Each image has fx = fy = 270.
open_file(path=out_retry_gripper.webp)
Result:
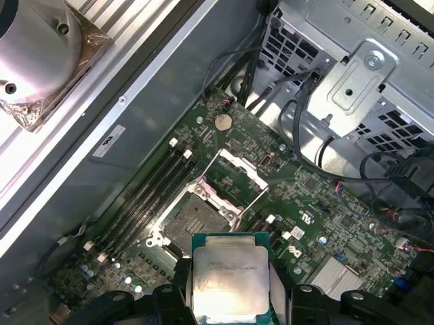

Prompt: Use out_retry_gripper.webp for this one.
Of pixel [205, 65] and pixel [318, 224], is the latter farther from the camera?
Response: Yes.

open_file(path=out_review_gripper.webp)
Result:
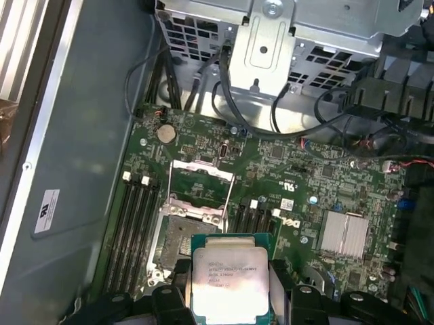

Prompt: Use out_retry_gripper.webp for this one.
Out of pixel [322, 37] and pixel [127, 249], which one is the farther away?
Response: Pixel [127, 249] is deeper.

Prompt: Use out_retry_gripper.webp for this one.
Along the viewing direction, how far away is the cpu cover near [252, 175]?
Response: That's 0.262 metres.

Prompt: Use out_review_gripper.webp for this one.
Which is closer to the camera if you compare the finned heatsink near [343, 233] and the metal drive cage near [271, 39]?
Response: The metal drive cage is closer.

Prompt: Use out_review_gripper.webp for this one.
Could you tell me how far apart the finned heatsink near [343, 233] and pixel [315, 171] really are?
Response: Looks like 0.072 metres.

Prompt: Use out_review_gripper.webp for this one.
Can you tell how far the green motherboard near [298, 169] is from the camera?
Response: About 0.291 metres.

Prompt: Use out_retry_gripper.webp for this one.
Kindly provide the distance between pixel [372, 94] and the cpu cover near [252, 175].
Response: It comes to 0.127 metres.

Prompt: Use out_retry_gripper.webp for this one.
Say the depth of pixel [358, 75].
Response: About 0.232 metres from the camera.

